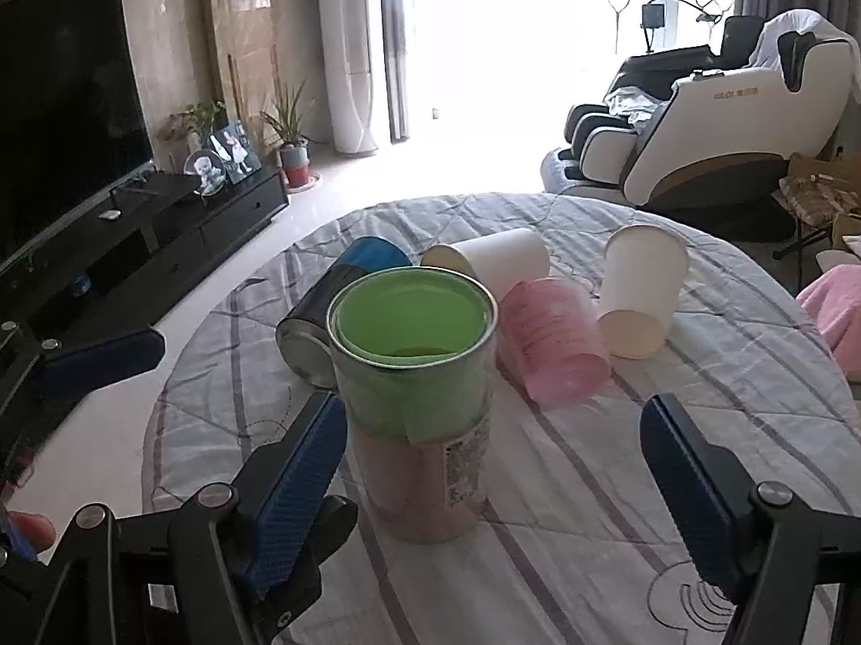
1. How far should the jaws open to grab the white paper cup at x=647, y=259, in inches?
2.3
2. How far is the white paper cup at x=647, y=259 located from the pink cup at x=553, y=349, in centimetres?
11.8
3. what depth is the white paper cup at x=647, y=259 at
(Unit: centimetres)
34.4
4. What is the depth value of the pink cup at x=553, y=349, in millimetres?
279
